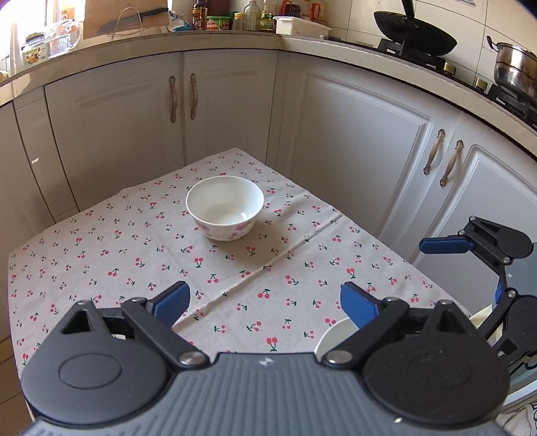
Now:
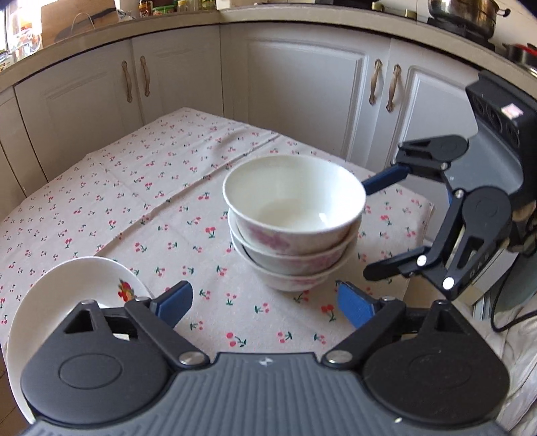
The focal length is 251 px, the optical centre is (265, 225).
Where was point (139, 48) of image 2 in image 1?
[190, 64]
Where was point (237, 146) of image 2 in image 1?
[297, 223]
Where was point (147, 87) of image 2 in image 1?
[194, 109]
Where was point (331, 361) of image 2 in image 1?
on the gripper
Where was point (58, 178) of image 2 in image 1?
[87, 213]
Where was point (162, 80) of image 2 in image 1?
[210, 104]
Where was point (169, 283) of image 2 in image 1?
hidden
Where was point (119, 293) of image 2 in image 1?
hidden
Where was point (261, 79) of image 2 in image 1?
[315, 120]
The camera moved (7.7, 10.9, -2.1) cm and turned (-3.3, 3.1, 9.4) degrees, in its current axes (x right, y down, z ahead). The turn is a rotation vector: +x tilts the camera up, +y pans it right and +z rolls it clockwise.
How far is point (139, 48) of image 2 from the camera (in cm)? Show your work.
In image 1: (190, 64)
Lens distortion: too large to triangulate
Depth by eye: about 55.5 cm
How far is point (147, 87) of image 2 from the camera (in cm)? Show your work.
In image 1: (194, 109)
Lens distortion: too large to triangulate
Depth by eye: about 65.8 cm
